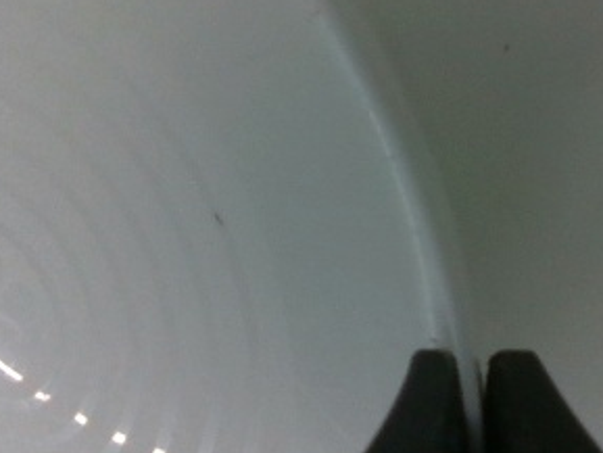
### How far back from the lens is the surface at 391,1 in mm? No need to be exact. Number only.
162

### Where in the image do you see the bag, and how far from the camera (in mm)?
Not found.

